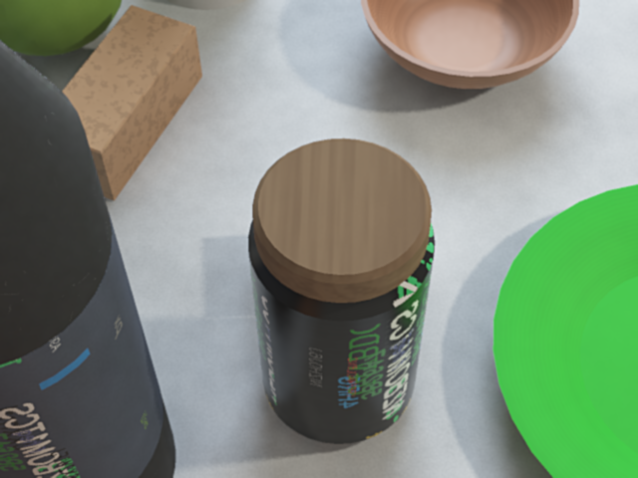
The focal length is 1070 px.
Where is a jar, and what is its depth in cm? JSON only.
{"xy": [340, 286], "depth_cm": 32.3}
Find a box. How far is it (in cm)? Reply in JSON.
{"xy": [134, 91], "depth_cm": 47.7}
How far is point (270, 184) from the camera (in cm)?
34.0
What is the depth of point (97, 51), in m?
0.49
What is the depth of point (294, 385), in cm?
38.3
